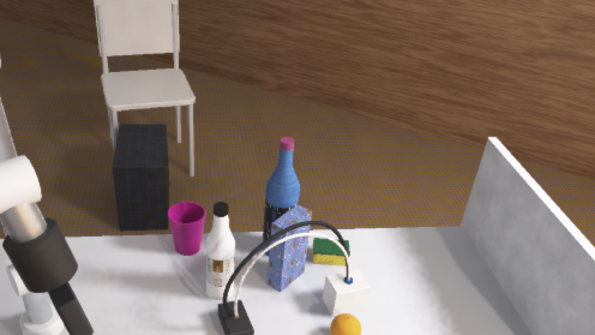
What's the distance from my viewpoint to the box near (289, 251)? No need to be exact. Its depth is about 1.2 m.
Has the sponge near (328, 252) got more than 3 m of space between it and the camera? Nope.
Tell me the distance between the camera and the cup near (186, 232). No need to be exact. Close to 1.3 m.
Kindly provide the distance between the spot at (265, 229) and the cup near (186, 232). No need to be exact. Just about 0.2 m.
Which sits further from the lens, the spot at (265, 229) or the spot at (28, 295)? The spot at (265, 229) is the farther one.
Camera-to-spot at (44, 330) range? No need to be exact. The spot at (44, 330) sits about 1.1 m away.
How much deeper does the spot at (253, 222) sit in the image than the spot at (415, 312)? No need to be exact. by 1.6 m
Work out how far the sponge near (328, 252) is from the spot at (227, 261). No need to be exact. Roughly 0.3 m in a straight line.
